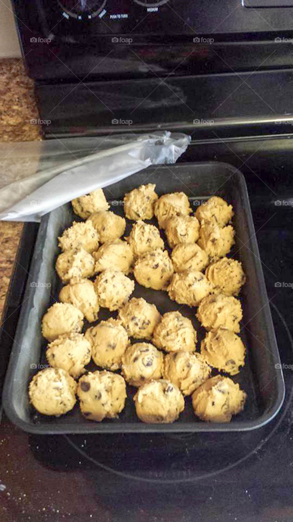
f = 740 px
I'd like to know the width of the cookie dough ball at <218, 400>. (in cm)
Maybe 4.7 cm.
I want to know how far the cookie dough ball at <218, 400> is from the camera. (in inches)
About 25.1 in from the camera.
